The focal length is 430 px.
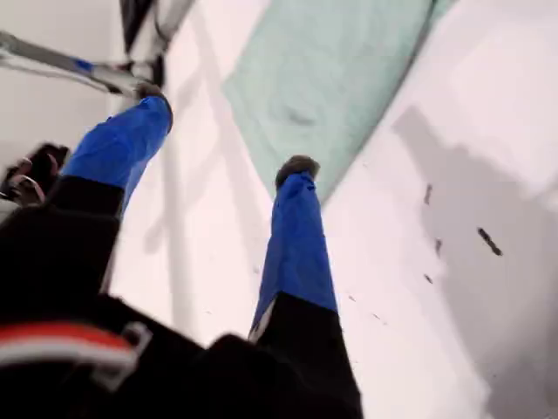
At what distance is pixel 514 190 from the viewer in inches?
7.54

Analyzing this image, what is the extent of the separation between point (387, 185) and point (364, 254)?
0.043m

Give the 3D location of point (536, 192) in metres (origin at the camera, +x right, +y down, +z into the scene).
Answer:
(0.112, -0.007, 0.185)

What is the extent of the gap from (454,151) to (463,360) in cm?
10.1

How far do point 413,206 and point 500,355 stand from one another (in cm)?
8.1

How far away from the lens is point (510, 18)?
196 millimetres

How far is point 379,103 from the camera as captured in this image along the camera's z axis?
252 mm

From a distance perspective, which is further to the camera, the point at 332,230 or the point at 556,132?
the point at 332,230

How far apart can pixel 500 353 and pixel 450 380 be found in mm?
29

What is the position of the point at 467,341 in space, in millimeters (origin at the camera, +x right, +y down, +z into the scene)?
(90, 62, 202)

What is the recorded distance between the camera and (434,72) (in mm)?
226

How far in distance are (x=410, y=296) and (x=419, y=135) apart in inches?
3.37

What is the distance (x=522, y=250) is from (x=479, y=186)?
0.034 metres

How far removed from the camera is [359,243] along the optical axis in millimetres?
258

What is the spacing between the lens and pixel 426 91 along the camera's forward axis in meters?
0.229

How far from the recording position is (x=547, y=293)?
0.180 meters

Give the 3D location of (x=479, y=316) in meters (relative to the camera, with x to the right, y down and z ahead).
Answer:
(0.094, 0.049, 0.199)

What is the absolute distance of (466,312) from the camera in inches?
8.00

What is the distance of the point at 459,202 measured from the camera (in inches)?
8.26
